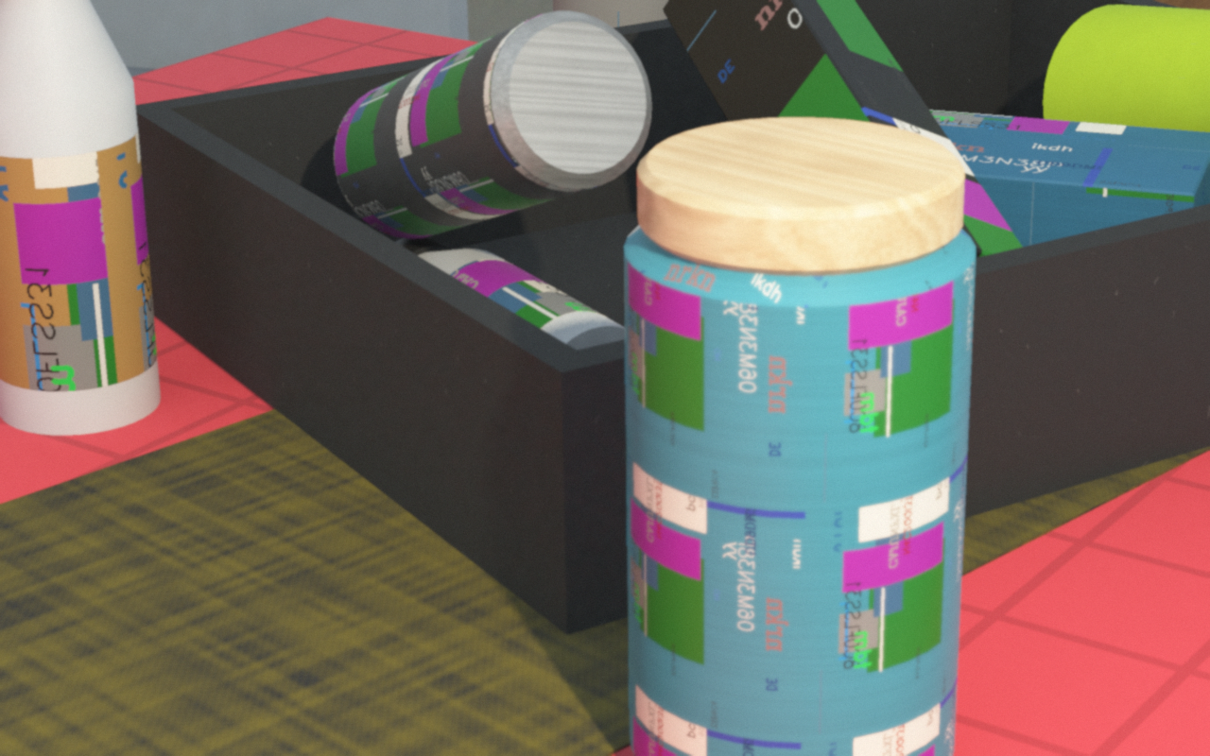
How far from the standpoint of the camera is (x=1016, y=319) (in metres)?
0.717

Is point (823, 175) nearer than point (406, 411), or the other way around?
point (823, 175)

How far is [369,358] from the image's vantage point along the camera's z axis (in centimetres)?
74.2

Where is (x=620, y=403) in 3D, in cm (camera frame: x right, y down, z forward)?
(0.4, 0.7, 65.2)

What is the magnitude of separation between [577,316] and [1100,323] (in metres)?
0.156

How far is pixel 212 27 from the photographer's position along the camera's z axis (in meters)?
4.525

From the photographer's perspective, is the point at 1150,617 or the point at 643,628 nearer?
the point at 643,628

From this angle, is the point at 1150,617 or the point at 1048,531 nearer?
the point at 1150,617

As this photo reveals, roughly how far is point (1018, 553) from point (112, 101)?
0.306 m

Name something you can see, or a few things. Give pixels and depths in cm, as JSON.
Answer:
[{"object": "can", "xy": [495, 128], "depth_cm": 73.0}]

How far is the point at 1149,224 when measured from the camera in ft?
2.435

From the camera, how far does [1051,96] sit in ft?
2.989

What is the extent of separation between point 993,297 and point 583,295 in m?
0.226

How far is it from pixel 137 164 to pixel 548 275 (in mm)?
185

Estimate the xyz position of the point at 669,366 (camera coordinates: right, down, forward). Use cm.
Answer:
(1.4, -0.3, 54.2)

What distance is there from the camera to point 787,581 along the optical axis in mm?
546

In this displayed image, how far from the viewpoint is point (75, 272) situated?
30.75 inches

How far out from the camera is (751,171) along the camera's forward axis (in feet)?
1.783
